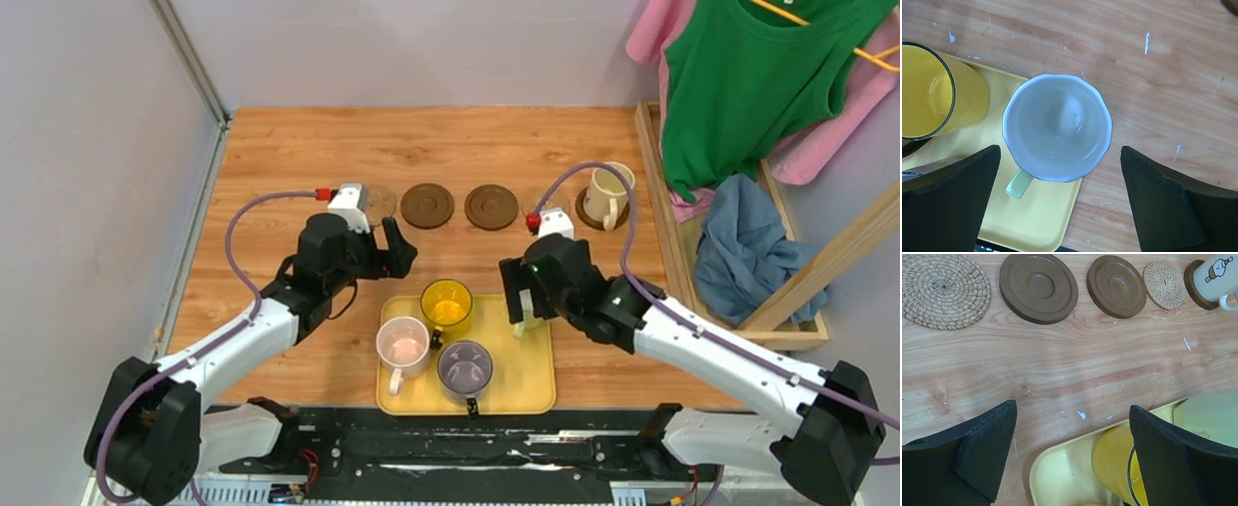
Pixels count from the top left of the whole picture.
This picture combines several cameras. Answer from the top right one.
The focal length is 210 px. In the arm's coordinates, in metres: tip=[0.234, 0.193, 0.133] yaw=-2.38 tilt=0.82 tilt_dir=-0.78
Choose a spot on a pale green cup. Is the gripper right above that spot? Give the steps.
Pale green cup: at (1057, 126)
Where the gripper would land: (1065, 136)
Gap right in the image ≈ -0.010 m
Gap up in the image ≈ 0.012 m
Image right, in the arm's axes = (cos(yaw), sin(yaw)) = (cos(-2.38), sin(-2.38)) = (-0.724, -0.690)
Image up, in the arm's axes = (-sin(yaw), cos(yaw)) = (0.690, -0.724)
Move = gap right × image right + gap up × image up = -0.010 × (-0.724, -0.690) + 0.012 × (0.690, -0.724) = (0.016, -0.002) m
Goal = tip + move = (0.234, 0.193) + (0.016, -0.002) = (0.250, 0.191) m
Distance to move = √(0.016² + (-0.002)²) = 0.016 m
Lined up (within 0.02 m)? 0.016 < 0.02, so yes
